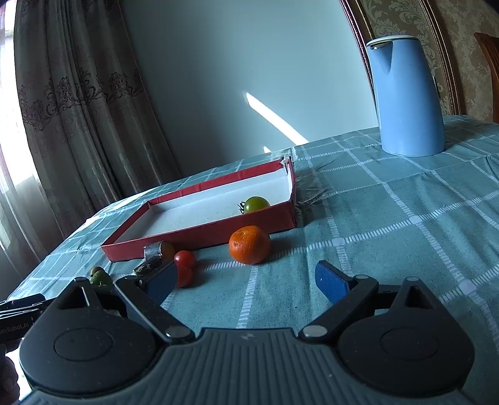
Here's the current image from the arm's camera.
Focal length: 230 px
Could you tell me whether the orange tangerine would fit into a gap 4 inches wide? Write 1 for yes and 0 for no. Answer: 1
Let me know the depth of the shallow red cardboard tray. Report lengths in inches. Tell me briefly. Answer: It's roughly 11.3 inches from the lens.
